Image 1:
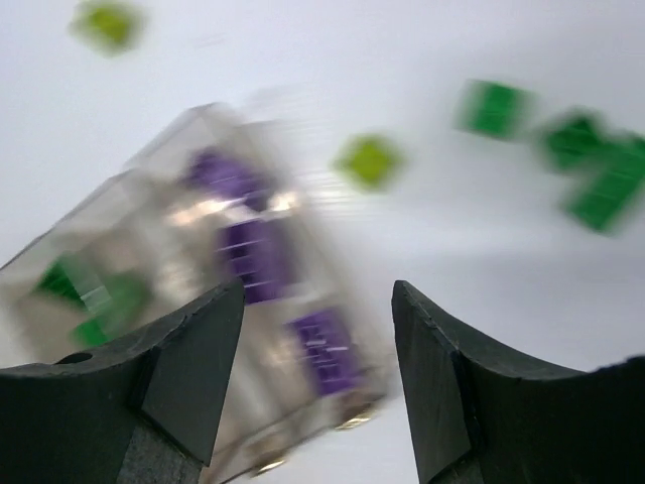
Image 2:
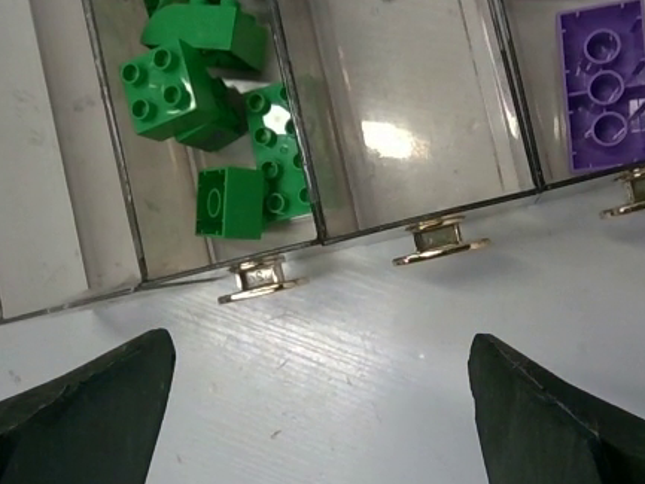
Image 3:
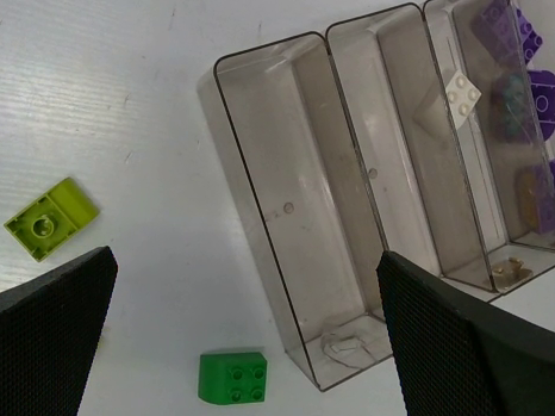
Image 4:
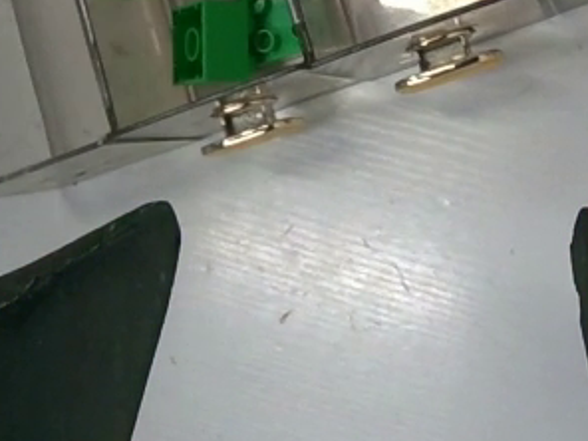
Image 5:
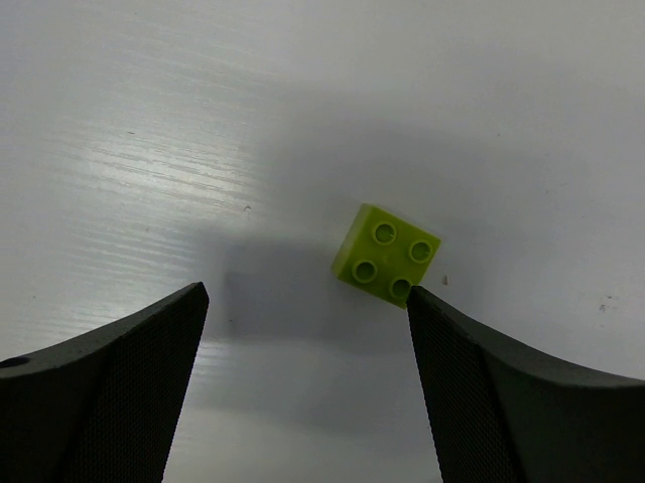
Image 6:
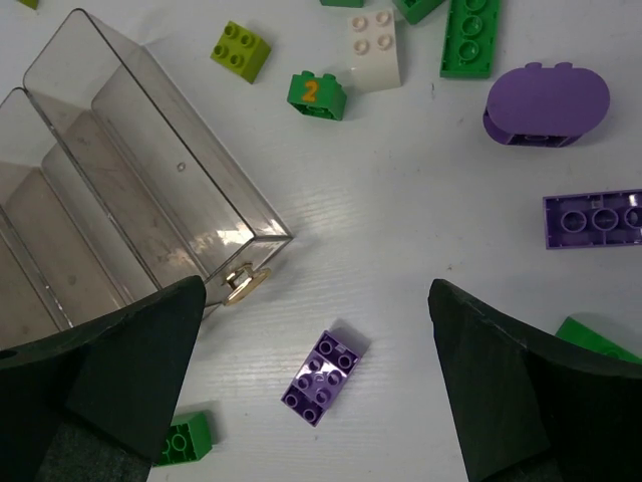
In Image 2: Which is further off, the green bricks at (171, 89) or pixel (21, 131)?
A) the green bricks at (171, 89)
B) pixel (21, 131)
B)
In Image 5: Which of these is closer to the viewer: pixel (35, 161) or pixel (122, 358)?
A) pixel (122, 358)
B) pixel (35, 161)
A)
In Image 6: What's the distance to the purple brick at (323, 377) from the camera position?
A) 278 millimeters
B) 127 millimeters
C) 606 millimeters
A)
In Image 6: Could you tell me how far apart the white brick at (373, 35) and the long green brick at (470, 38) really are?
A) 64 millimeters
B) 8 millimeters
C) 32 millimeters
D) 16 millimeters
A)
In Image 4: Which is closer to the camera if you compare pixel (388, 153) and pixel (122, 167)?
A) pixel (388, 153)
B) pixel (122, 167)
A)
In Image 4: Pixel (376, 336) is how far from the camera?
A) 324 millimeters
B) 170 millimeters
A)
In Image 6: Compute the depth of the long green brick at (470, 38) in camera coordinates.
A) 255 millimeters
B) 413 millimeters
A)
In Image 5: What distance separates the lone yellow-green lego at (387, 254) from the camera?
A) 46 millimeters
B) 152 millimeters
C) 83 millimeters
B)
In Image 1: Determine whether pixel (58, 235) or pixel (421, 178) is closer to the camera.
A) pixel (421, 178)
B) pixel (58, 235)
A)
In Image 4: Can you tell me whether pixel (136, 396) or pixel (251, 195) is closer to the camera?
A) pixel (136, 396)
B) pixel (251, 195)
A)
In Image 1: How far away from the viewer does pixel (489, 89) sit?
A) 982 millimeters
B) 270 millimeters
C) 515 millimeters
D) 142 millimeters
B)
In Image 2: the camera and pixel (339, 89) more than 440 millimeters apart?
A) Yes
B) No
B)
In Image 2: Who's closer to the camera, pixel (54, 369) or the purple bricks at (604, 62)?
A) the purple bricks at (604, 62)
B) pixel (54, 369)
A)
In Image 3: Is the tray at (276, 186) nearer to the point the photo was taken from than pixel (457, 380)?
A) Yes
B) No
B)
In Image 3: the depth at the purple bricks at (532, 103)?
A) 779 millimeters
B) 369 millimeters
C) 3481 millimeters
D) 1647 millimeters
B)
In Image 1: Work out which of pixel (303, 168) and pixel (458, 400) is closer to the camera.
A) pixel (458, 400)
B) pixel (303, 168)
A)
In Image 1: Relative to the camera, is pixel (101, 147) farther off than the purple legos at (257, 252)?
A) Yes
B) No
A)
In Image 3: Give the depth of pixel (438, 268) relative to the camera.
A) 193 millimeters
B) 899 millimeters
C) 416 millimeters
C)
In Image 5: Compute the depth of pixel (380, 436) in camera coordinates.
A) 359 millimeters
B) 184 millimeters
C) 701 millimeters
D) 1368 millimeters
B)
